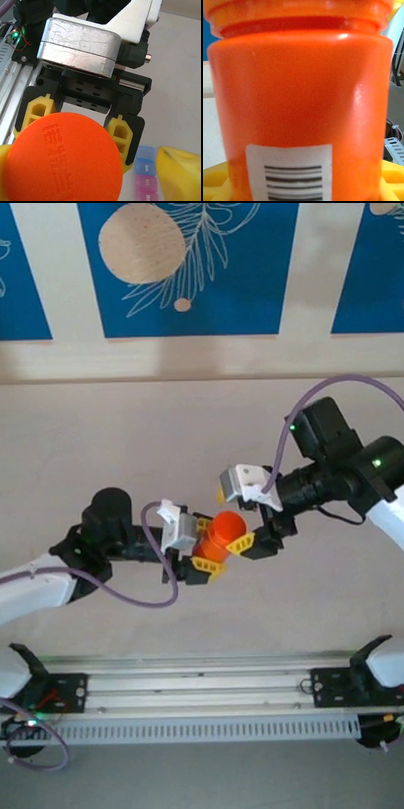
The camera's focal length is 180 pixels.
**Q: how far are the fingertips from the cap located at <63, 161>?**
The separation between the fingertips and the cap located at <63, 161> measures 0.022 m.

